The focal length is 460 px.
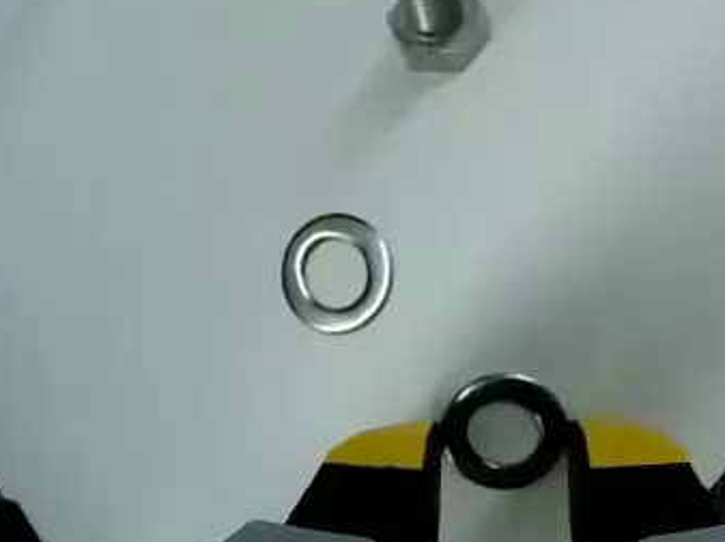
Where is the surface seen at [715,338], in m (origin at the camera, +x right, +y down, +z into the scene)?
(0.104, 0.024, 0.107)

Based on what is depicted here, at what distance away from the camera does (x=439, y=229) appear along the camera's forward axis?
13.5cm

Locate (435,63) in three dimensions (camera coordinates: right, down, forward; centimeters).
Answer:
(2.1, -6.6, 13.4)

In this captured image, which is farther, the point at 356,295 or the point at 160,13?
the point at 160,13

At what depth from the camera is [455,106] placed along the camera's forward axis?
13.6 cm

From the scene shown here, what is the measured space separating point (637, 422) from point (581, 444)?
4.7cm

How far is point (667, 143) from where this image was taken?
11.4 centimetres

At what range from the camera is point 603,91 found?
12.2cm

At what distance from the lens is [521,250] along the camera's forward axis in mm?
127

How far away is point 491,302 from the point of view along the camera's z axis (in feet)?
0.424

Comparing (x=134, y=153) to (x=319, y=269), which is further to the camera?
(x=134, y=153)

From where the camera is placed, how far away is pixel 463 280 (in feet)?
0.434

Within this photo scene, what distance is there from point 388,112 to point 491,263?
0.059m

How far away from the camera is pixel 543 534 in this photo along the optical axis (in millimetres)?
121

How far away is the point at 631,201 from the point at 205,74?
167 millimetres

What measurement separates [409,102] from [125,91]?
0.141 metres

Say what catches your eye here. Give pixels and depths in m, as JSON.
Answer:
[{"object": "white tabletop", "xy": [685, 192], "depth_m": 0.112}, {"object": "dark washer", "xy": [502, 429], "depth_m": 0.127}]

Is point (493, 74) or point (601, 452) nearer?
point (601, 452)
